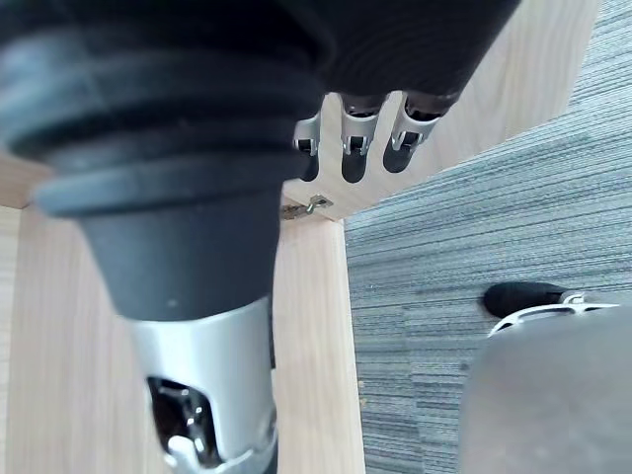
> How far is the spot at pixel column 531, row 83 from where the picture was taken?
Maybe 37.5 centimetres.
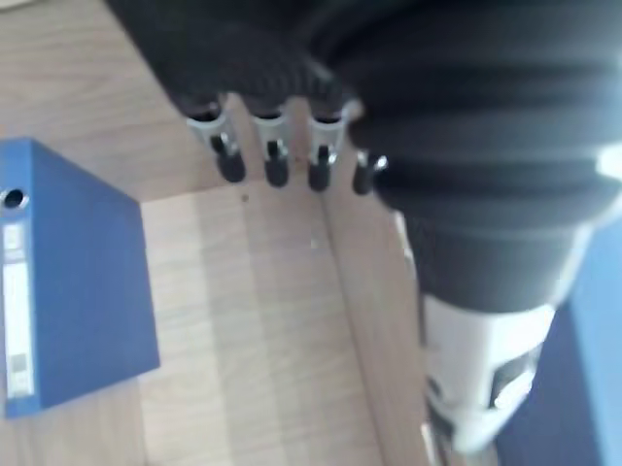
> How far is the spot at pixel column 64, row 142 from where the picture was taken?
Maybe 30.4 centimetres.
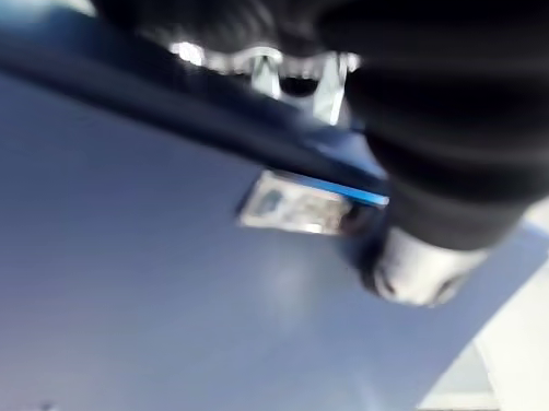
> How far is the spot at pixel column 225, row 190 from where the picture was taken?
Maybe 7.7 centimetres.
